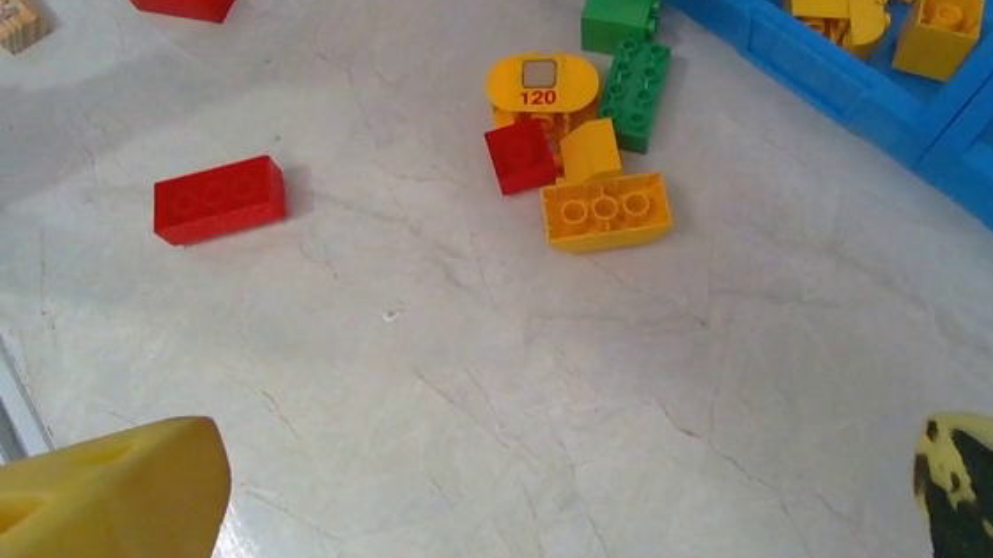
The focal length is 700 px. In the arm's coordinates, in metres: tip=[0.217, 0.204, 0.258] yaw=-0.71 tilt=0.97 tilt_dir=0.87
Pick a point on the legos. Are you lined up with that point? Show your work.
Legos: at (606, 211)
Where the gripper would land if lowered straight down: (574, 539)
Offset right in the image: about 0.019 m
Offset up in the image: about 0.153 m
Image right, in the arm's axes = (cos(yaw), sin(yaw)) = (cos(-0.71), sin(-0.71)) = (0.758, -0.652)
Image up, in the arm's axes = (-sin(yaw), cos(yaw)) = (0.652, 0.758)
Move = offset right * image right + offset up * image up = 0.019 * (0.758, -0.652) + 0.153 * (0.652, 0.758) = (0.114, 0.104) m
Goal = tip + move = (0.217, 0.204) + (0.114, 0.104) = (0.331, 0.308) m
Distance to move = sqrt(0.114^2 + 0.104^2) = 0.154 m
Lined up (within 0.02 m)? 0.154 >= 0.02, so no
